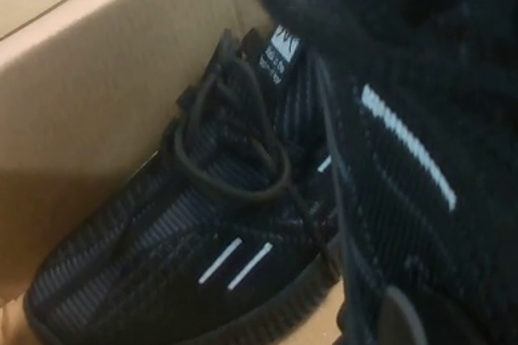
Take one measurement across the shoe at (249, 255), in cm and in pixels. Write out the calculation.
Actual size ≈ 9.3 cm
Endpoints: (141, 169), (315, 307)
Size in pixels = sqrt((315 - 141)^2 + (307 - 169)^2) = 222 px
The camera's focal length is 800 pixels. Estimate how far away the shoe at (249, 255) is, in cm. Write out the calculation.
Depth = focal length * actual size / size in pixels = 800 * 9.3 / 222 = 33.5 cm
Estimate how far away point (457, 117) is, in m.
0.093
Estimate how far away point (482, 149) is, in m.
0.093
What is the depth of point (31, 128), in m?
0.343
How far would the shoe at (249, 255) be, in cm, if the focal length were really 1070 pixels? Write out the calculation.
Depth = focal length * actual size / size in pixels = 1070 * 9.3 / 222 = 44.8 cm
